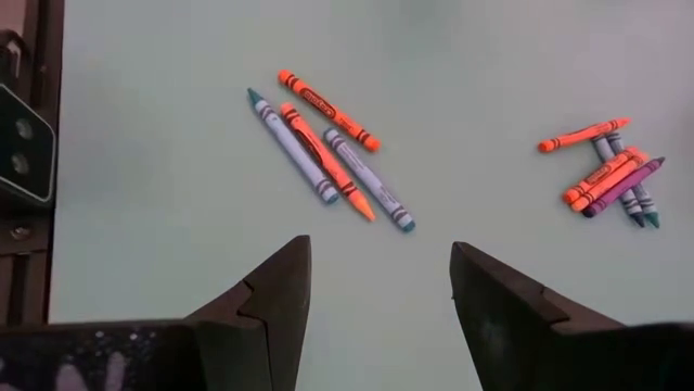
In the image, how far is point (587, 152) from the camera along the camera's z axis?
0.291m

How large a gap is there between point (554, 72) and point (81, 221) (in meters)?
0.373

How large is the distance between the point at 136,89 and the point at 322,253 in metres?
0.147

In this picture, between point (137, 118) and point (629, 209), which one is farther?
point (629, 209)

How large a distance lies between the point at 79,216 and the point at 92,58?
9.8cm

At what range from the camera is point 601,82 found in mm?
330

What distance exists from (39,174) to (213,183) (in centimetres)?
7.6

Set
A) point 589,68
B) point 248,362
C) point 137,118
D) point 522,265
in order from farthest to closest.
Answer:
point 589,68 > point 522,265 > point 137,118 > point 248,362

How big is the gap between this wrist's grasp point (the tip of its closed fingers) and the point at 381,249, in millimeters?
103

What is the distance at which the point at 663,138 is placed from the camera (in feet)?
1.070

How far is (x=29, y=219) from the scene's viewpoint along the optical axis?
166mm

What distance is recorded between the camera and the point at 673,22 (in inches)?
15.99

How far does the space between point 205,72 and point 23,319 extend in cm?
15.9

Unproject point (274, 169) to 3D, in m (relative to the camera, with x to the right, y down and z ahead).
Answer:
(-0.047, -0.016, 0.211)

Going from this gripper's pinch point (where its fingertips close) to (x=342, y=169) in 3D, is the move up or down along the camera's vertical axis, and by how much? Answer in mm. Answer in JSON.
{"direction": "up", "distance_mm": 35}

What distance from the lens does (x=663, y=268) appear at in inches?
10.55

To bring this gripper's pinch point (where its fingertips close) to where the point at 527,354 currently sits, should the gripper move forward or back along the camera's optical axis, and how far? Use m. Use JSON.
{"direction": "back", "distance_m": 0.040}

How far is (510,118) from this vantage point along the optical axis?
281mm

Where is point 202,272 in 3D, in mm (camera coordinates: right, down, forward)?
(-78, 39, 180)

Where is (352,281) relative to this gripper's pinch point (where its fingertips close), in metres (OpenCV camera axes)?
(-0.010, 0.030, 0.091)

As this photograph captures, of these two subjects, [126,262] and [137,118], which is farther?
[137,118]

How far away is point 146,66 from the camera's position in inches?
8.36

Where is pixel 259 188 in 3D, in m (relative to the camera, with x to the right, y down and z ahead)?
(-0.054, -0.005, 0.204)

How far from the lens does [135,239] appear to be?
0.177 meters

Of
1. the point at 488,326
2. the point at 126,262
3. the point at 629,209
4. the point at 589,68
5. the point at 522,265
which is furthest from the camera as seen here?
the point at 589,68

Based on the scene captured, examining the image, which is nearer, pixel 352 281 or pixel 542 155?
pixel 352 281

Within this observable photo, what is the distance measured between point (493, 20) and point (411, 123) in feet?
0.511
